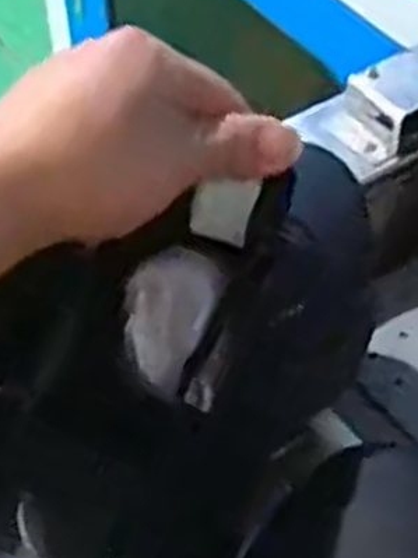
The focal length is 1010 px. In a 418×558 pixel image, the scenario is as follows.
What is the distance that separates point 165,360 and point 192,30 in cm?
98.8

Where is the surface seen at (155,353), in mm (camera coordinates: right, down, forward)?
(-23, 32, 428)

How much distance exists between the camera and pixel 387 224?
0.688 meters

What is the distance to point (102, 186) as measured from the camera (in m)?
0.384

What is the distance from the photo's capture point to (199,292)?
1.388ft

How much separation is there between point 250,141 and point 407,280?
0.919ft

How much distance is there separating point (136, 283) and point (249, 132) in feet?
0.257

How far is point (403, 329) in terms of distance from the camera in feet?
2.104

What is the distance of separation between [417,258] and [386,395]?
11.5 cm

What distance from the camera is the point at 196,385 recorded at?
427 millimetres

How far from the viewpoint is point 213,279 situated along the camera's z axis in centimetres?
42.4

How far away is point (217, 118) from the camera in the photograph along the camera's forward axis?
42.1 centimetres

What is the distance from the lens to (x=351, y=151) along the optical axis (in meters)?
0.665

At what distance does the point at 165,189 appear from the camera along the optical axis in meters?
0.403

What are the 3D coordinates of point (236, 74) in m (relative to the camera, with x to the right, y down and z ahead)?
(0.038, -0.273, 1.380)

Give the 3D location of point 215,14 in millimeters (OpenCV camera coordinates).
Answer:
(10, -342, 1342)
